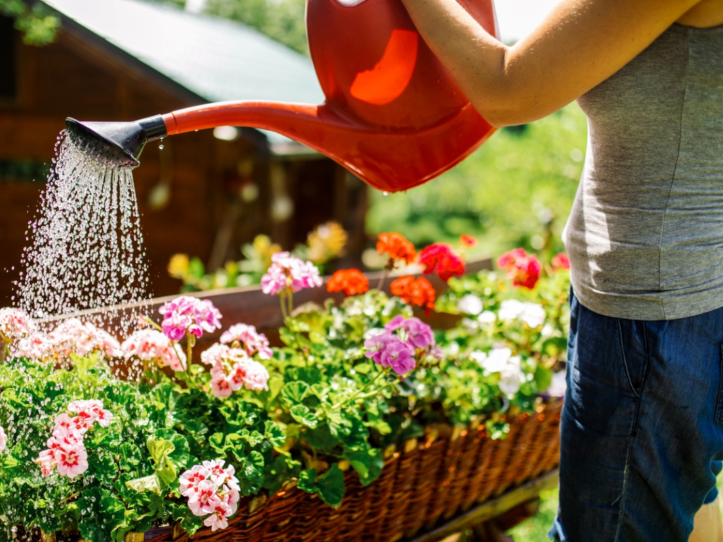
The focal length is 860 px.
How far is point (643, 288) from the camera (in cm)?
81.7
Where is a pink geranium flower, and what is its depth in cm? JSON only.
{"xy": [153, 349], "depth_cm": 105.0}
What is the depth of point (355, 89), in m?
0.924
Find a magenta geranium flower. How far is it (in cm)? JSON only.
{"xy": [189, 317], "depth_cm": 102.7}
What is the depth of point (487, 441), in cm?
127.6
